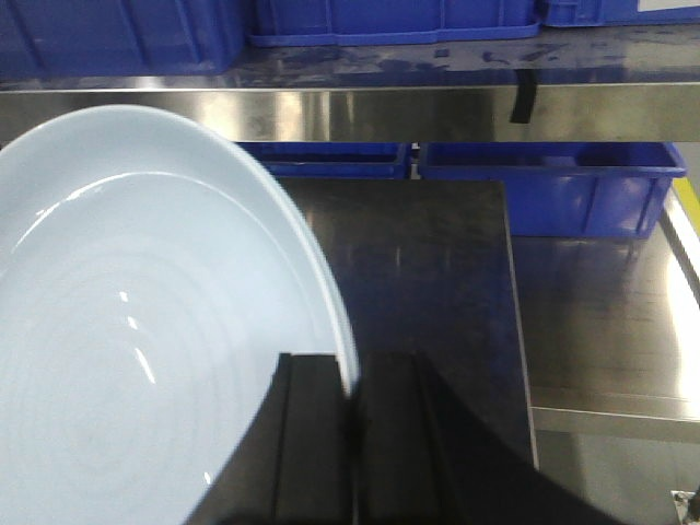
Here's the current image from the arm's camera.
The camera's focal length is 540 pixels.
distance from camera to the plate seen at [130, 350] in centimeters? Approx. 16.7 cm.
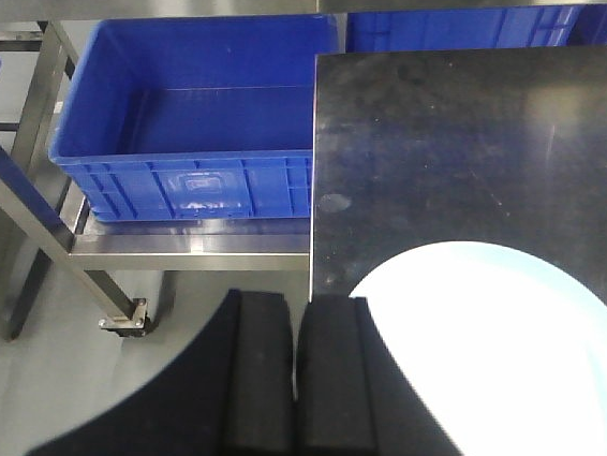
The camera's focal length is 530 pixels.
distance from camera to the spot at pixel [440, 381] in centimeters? Approx. 31.9 cm.
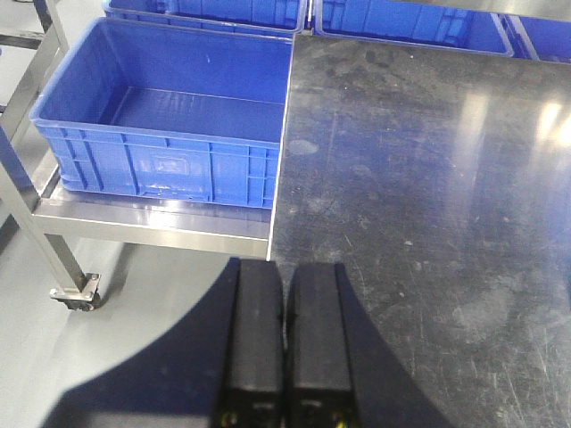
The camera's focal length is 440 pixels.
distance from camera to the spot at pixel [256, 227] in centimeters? Approx. 79.1 cm.
